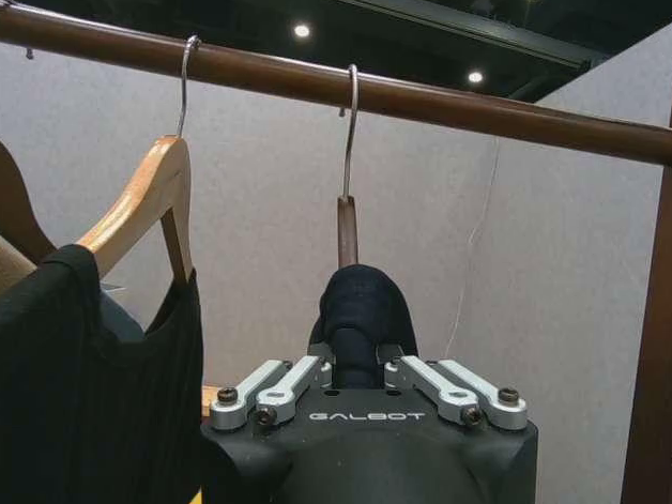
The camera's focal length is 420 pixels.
* **estimated depth of point (464, 250):** 106.9 cm
* **Euclidean point (464, 215)–point (464, 250):** 8.9 cm
* **camera depth of point (198, 101):** 97.5 cm
* **point-to-point distance point (32, 136)–point (261, 280):** 60.3 cm
* **point (274, 174) z-depth:** 100.0 cm
